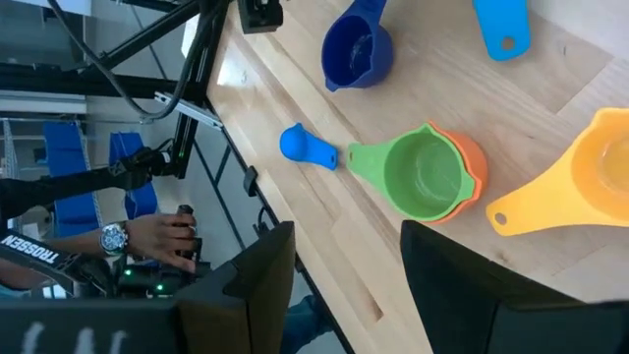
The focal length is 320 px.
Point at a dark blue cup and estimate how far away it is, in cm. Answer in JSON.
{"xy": [357, 53], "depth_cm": 36.9}
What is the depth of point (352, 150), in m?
0.347
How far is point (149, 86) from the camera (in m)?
0.650
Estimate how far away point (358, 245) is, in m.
0.416
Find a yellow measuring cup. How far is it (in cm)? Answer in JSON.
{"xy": [577, 195], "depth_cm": 20.4}
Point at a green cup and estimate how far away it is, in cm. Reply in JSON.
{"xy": [411, 166], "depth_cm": 31.5}
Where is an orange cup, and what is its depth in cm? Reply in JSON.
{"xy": [470, 151], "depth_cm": 25.8}
